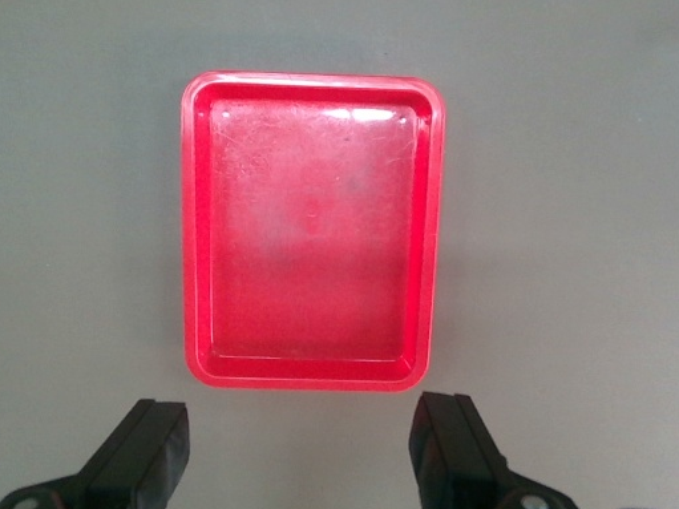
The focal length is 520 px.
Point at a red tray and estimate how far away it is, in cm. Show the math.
Pixel: (311, 172)
Edges: (303, 386), (314, 74)
Span in pixels = √((314 - 303)² + (386 - 74)²) = 312 px
Real span ≈ 32.9 cm
Depth = focal length · real span / span in pixels = 520 · 32.9 / 312 = 54.8 cm
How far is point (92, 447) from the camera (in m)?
0.605
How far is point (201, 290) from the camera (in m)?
0.554
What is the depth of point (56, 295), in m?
0.574
